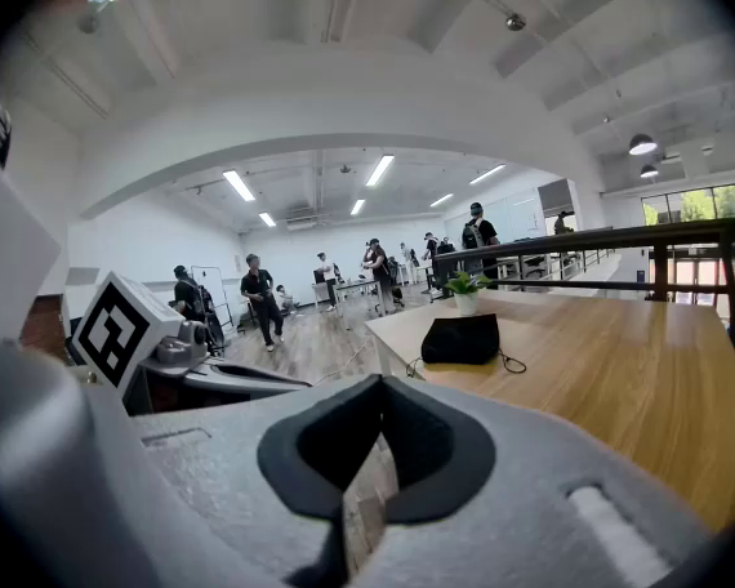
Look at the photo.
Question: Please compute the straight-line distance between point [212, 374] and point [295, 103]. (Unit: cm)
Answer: 200.0

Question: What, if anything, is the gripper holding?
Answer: The gripper isn't holding anything.

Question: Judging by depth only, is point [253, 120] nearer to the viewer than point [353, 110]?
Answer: yes

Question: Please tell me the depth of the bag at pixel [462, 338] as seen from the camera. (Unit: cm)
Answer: 56.6

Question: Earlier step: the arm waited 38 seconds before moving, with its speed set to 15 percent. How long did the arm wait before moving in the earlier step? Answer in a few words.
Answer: 38 seconds

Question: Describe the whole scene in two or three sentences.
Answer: A wide-angle view shows a bright white room with a wooden floor, ceiling lights and several people in dark clothes standing or walking around. In the foreground is a wooden table with a small green plant in a white pot and a black pouch with cords. Parts of a gripper and a black-and-white square marker are visible close to the camera.

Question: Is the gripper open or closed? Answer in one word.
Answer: Open

